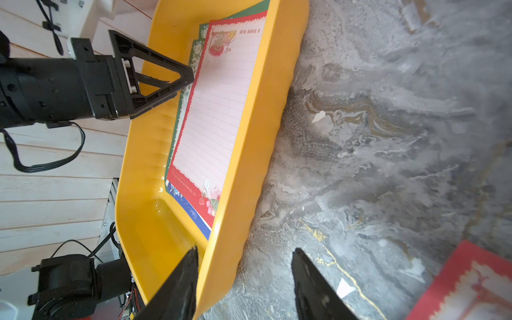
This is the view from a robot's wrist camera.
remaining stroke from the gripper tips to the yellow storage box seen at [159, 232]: 5.5 inches
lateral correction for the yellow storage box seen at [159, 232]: left
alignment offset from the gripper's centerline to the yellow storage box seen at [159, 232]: left 5.5 inches, down 5.4 inches
